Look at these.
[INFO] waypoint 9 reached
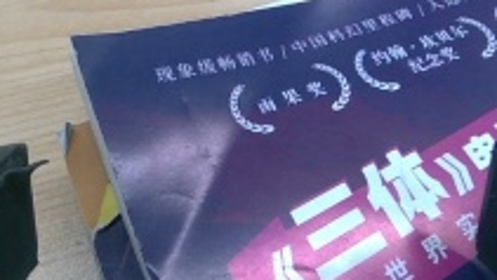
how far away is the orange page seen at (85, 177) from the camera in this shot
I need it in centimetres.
12 cm
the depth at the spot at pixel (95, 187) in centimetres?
11 cm
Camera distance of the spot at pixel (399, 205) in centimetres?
11 cm
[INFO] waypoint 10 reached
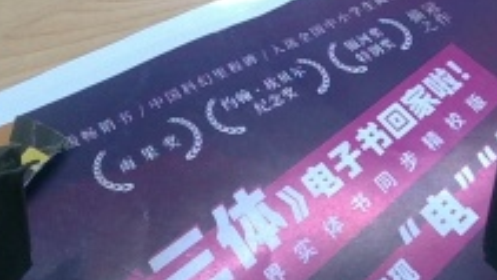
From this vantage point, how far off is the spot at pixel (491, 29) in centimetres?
17 cm
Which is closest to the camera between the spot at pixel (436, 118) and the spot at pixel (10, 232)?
The spot at pixel (10, 232)
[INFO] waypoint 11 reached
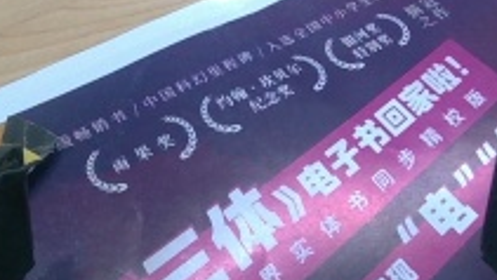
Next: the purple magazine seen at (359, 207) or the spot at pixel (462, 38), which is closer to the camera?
The purple magazine seen at (359, 207)
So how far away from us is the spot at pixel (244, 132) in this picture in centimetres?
14 cm
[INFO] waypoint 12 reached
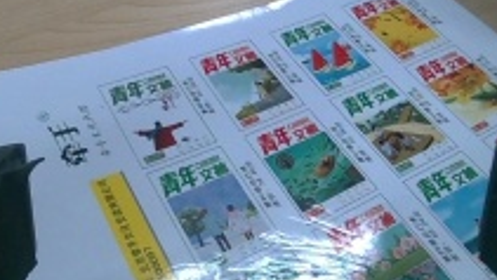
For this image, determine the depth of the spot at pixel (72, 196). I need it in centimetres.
14 cm
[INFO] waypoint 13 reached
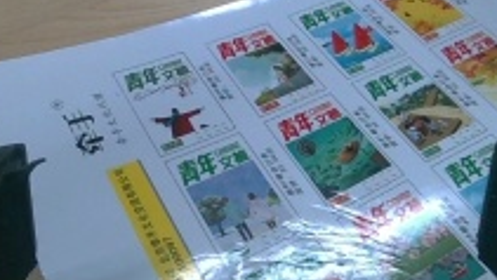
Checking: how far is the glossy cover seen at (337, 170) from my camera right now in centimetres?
15 cm
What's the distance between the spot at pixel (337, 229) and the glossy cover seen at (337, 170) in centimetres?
2 cm
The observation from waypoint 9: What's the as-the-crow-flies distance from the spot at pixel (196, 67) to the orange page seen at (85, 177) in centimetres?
4 cm
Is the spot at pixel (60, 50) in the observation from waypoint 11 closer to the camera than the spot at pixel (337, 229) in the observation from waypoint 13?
No
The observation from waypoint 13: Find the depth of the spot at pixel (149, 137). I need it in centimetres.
15 cm
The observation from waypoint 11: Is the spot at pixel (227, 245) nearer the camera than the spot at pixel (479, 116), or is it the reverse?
The spot at pixel (227, 245)
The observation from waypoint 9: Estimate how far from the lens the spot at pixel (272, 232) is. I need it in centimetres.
10 cm
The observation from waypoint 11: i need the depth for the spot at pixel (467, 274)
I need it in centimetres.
12 cm
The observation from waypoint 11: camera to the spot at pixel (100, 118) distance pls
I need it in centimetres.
14 cm
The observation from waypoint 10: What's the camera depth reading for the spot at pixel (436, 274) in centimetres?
12 cm
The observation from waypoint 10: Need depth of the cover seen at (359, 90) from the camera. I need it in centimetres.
15 cm
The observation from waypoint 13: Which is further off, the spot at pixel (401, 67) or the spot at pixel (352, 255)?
The spot at pixel (401, 67)
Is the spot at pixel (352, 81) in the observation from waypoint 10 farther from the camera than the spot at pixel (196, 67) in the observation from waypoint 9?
Yes
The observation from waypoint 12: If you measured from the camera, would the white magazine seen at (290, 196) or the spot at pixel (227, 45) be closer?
The white magazine seen at (290, 196)
